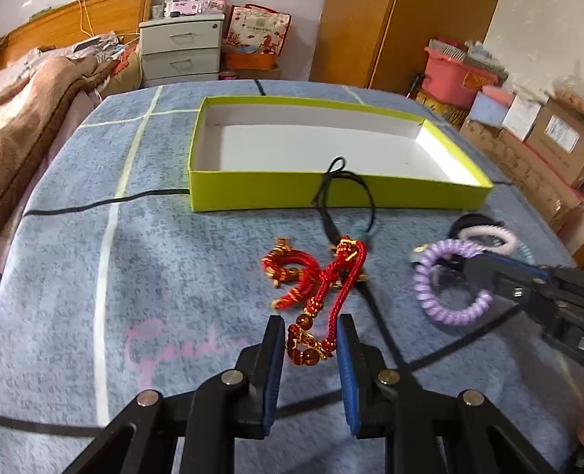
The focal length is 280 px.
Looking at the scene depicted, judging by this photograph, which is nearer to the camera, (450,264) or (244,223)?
(450,264)

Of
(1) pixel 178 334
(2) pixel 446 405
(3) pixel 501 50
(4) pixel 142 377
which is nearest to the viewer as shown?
(2) pixel 446 405

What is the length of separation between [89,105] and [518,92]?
4.496ft

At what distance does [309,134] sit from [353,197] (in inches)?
4.79

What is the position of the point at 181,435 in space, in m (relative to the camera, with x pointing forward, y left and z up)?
(0.061, 0.033, -0.056)

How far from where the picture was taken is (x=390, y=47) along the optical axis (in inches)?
35.97

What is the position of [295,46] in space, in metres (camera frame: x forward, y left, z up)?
(1.532, -0.006, 1.244)

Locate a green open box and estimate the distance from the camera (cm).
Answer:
[340, 192], 20.0 cm

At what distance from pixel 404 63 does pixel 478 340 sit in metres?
1.208

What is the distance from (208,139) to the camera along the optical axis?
0.846 feet

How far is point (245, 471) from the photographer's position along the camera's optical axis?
8.6 cm

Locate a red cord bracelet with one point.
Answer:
(326, 285)

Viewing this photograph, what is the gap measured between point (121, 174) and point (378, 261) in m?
0.220

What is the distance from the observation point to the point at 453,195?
0.224 metres

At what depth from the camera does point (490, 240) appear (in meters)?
0.220

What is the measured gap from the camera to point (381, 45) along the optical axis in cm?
91.0

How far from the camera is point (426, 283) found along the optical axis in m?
0.147

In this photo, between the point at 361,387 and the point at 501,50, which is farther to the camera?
the point at 501,50

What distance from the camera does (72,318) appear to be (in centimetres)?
12.0
